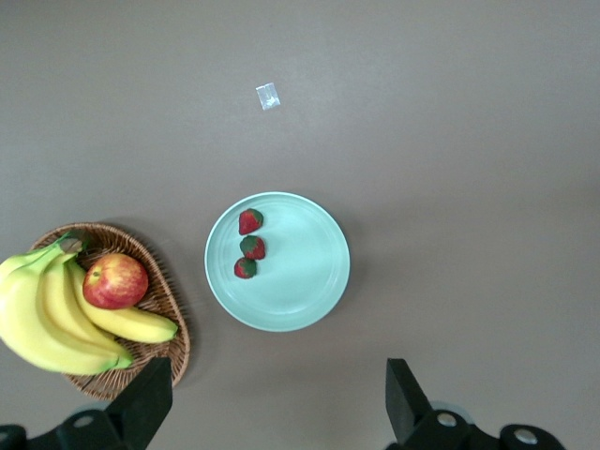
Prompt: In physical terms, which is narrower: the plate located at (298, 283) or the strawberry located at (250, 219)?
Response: strawberry

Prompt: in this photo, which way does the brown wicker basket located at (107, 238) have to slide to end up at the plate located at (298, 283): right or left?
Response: right

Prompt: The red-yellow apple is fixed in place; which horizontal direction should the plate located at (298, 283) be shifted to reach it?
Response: left

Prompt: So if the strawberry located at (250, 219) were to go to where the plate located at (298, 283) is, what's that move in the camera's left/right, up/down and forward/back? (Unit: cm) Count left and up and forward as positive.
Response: [-6.3, -9.0, +3.9]

